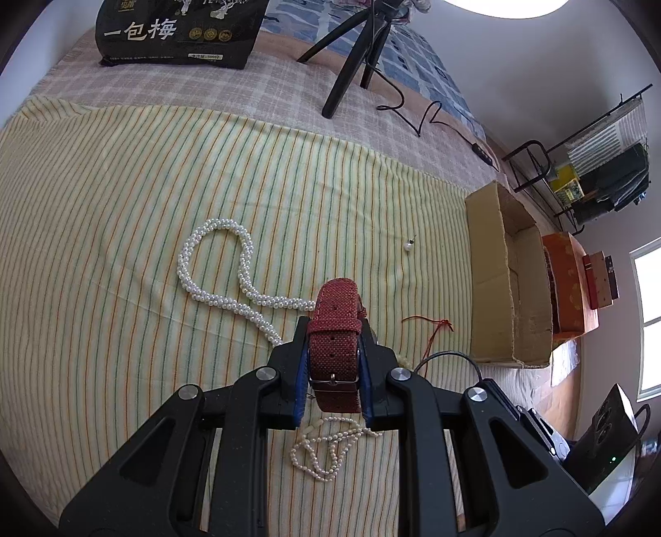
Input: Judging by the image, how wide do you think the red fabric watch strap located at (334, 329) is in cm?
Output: The breadth of the red fabric watch strap located at (334, 329) is about 1.9 centimeters.
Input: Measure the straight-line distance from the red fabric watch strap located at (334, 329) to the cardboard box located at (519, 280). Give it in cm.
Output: A straight line from the red fabric watch strap located at (334, 329) to the cardboard box located at (519, 280) would be 42.6 centimeters long.
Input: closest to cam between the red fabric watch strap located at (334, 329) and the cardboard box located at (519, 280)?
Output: Comparing the red fabric watch strap located at (334, 329) with the cardboard box located at (519, 280), the nearer to the camera is the red fabric watch strap.
